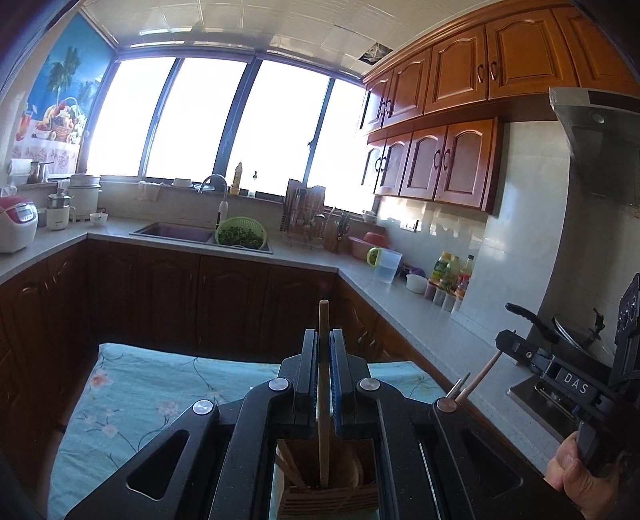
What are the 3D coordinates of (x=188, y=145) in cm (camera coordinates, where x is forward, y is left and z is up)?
(148.8, 99.9, 96.5)

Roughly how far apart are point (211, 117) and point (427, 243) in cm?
181.7

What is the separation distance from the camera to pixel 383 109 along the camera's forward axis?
4.905ft

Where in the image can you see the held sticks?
[324,384]

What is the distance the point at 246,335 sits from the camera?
4.446 ft

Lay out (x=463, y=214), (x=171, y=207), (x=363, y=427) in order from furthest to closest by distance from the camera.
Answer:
(x=171, y=207) → (x=463, y=214) → (x=363, y=427)

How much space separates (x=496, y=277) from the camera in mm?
808

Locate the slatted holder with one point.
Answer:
(328,500)

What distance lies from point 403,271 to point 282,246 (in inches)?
31.97

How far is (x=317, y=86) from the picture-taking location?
166.6 centimetres

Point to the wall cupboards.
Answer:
(460, 72)

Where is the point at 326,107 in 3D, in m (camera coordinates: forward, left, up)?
(1.761, -0.038, 1.400)

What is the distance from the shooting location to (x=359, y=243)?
5.853ft

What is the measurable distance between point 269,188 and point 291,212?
0.912 ft

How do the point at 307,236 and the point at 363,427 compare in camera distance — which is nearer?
the point at 363,427

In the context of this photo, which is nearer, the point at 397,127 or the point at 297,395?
the point at 297,395

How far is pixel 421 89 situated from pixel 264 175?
1.288 m

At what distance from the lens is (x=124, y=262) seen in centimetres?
102.6

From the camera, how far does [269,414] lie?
2.68 inches

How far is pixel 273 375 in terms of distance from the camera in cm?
48.2
